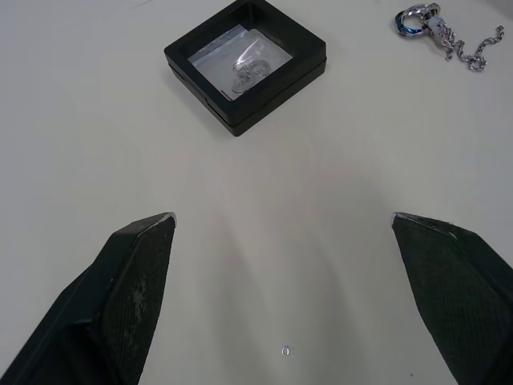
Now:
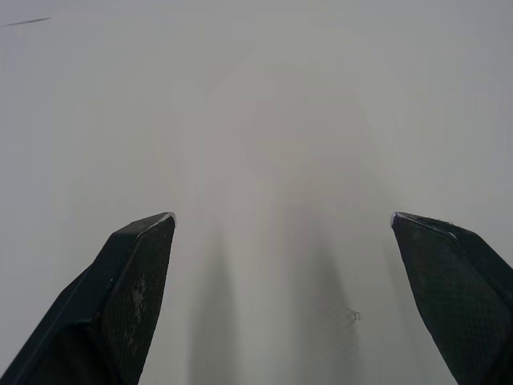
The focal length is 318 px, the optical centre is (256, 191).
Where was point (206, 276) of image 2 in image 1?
hidden
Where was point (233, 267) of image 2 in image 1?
[167, 331]
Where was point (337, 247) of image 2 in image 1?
[259, 283]
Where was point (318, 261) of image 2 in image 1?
[245, 302]
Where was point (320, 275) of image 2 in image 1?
[249, 316]
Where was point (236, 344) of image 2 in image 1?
out of view
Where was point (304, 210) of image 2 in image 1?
[223, 252]
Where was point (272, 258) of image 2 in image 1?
[201, 312]
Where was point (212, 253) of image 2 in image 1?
hidden
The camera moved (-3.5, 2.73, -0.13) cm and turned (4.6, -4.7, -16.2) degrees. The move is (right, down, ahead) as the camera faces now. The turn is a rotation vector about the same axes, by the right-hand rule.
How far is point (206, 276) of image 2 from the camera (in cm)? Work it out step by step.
Match in image 1: hidden, so can't triangulate
Depth ≈ 13.6 cm
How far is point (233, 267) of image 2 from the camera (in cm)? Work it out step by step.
Match in image 1: (167, 331)
Lens distortion: small
Without the rotation = (167, 331) rotated by (-4.6, 4.7, 16.2) degrees = (152, 331)
Disparity in x = 152 − 233 = -81 px
Pixels from centre = 152 − 256 = -104 px
Depth = (focal length × move right − pixels from centre × move ahead) / disparity = (318 × (-3.5) − (-104) × (-0.13)) / (-81) = (-1113 − 13.52) / (-81) = -1126.52 / (-81) = 13.9 cm
